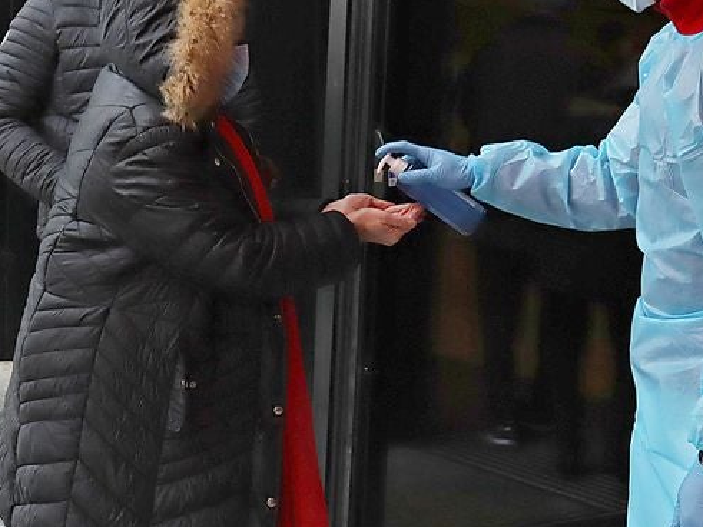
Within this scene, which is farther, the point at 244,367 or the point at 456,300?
the point at 456,300

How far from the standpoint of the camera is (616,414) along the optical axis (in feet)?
15.9

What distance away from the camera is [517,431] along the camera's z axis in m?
4.68

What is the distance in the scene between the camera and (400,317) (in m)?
4.36

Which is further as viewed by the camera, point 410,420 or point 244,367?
point 410,420

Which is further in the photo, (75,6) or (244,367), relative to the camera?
(75,6)

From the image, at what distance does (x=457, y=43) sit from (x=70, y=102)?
0.98m

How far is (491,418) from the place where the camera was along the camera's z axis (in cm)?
460

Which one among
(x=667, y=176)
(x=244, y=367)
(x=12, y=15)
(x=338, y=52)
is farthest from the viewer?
(x=12, y=15)

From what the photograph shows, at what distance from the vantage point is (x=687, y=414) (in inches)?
99.8

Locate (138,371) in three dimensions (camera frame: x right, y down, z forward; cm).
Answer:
(-37, 19, 292)

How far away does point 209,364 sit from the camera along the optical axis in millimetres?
2952

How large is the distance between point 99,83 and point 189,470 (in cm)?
71

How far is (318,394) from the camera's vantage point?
4389 mm

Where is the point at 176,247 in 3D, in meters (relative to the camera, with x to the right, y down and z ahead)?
(-0.29, -0.03, 2.84)

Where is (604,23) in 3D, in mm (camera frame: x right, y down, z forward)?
(674, -638, 4687)

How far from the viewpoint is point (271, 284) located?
2.88 metres

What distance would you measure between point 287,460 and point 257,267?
0.41 meters

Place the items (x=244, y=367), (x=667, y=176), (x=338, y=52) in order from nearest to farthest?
(x=667, y=176), (x=244, y=367), (x=338, y=52)

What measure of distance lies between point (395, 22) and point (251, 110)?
2.60 feet

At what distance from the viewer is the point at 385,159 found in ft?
10.0

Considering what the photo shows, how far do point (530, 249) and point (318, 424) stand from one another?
2.56 feet

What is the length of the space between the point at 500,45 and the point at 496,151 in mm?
1449
